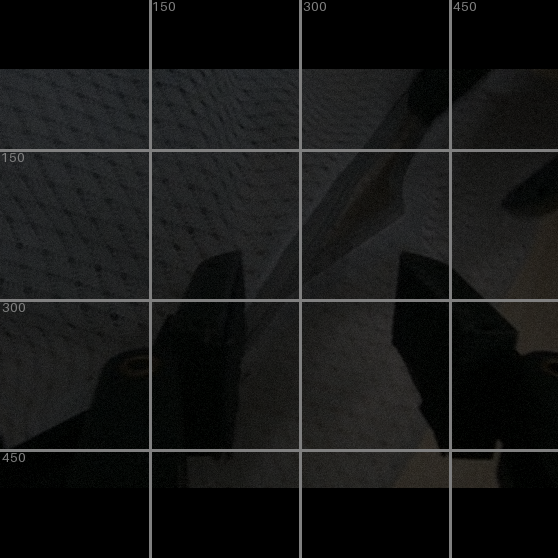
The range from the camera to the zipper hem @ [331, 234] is 17.6 centimeters.
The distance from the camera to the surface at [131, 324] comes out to 13.5 centimeters.
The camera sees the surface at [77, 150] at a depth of 12.9 centimeters.
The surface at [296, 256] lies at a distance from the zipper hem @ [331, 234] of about 1.8 centimeters.
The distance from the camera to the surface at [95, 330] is 13.4 centimeters.
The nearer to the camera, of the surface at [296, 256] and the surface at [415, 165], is the surface at [296, 256].
